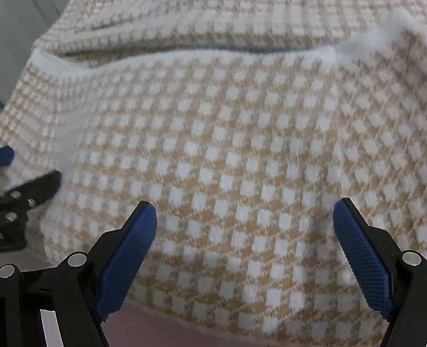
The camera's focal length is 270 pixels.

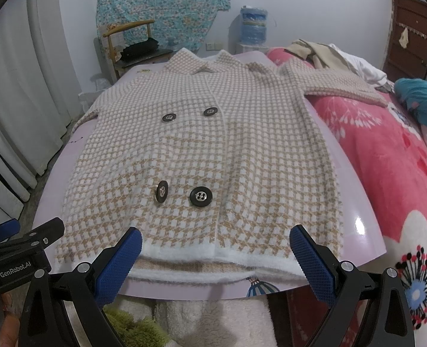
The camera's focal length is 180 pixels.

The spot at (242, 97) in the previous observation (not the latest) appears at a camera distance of 0.15 metres.
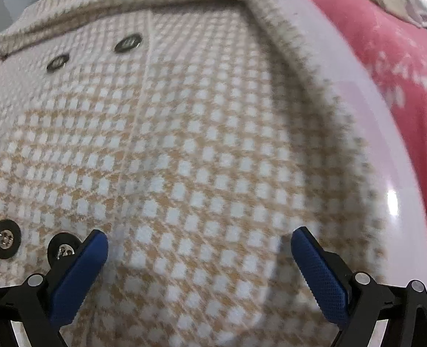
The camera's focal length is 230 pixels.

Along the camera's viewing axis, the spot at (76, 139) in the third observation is 0.12 metres out.
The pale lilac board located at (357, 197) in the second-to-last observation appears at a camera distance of 0.20 metres.
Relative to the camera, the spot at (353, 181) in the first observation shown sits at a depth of 0.13 metres.
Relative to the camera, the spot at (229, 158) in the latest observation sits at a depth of 0.13 metres.
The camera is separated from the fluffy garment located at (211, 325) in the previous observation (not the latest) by 0.14 metres.
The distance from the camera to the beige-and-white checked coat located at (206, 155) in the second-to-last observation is 0.25 metres.
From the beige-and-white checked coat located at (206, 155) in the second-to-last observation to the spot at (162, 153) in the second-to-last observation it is 0.06 metres.
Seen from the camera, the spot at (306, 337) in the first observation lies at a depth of 0.10 metres.
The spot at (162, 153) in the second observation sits 0.24 metres from the camera.
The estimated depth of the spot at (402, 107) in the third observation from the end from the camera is 0.12 metres.
